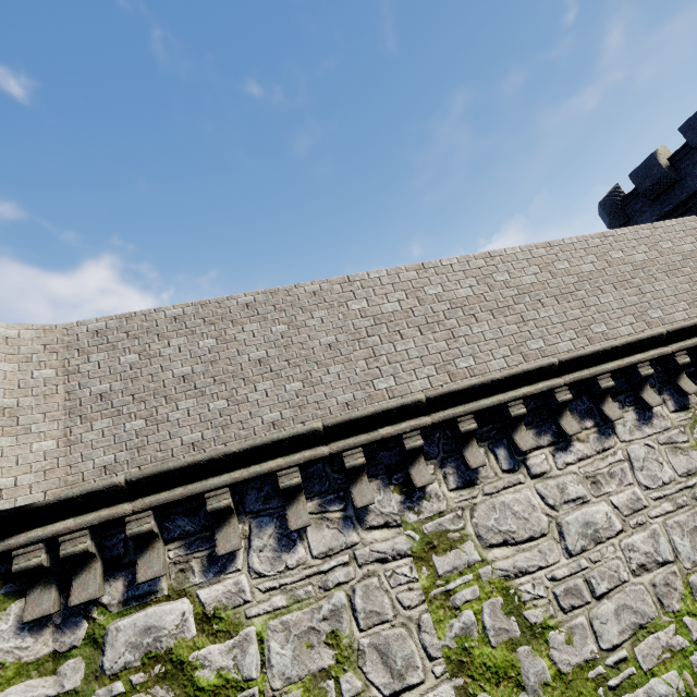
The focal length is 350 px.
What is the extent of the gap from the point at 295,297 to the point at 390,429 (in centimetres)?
273

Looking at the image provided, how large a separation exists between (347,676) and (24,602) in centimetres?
418

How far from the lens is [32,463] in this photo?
4.45 meters

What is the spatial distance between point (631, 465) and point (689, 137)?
17701 mm

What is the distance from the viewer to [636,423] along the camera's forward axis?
22.0 feet

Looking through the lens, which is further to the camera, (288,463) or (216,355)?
(216,355)

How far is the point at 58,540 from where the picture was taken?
4660mm

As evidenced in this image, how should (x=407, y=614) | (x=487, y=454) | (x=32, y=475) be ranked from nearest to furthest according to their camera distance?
(x=32, y=475) < (x=407, y=614) < (x=487, y=454)

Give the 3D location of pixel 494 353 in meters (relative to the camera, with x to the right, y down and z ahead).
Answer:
(2.62, 0.09, 6.23)

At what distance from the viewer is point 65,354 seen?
513 centimetres

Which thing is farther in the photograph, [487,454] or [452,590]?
[487,454]

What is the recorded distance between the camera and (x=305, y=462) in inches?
204

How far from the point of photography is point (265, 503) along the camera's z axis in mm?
5234

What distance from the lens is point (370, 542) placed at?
5250 millimetres

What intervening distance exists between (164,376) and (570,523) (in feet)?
22.7

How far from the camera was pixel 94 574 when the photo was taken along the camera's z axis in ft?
14.8

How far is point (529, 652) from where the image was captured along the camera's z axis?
502 centimetres

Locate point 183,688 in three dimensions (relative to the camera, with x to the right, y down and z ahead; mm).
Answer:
(-2049, 4227, 4328)

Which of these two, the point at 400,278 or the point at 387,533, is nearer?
the point at 387,533

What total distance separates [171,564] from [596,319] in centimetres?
839

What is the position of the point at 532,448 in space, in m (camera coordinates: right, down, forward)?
(3.15, 1.71, 5.99)

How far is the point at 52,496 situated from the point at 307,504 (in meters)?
3.29

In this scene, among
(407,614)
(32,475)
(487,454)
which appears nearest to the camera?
(32,475)
